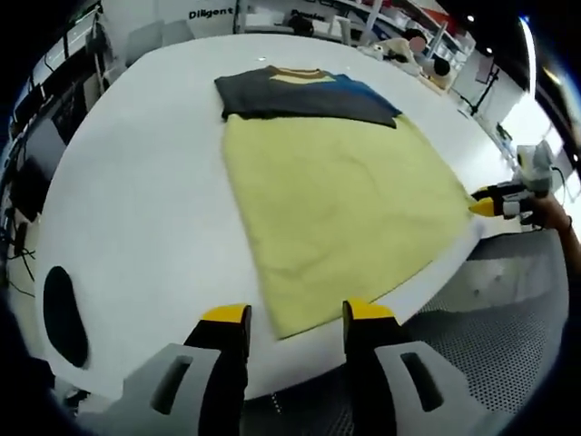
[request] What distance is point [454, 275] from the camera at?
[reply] ~16.3 cm.
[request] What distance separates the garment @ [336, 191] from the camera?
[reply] ~18.2 cm.
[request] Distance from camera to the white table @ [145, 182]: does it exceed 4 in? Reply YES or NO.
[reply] YES.
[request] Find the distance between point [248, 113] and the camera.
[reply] ~21.3 cm.
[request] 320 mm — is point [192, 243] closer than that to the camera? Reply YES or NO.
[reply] YES.
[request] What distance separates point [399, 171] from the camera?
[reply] ~22.1 cm.
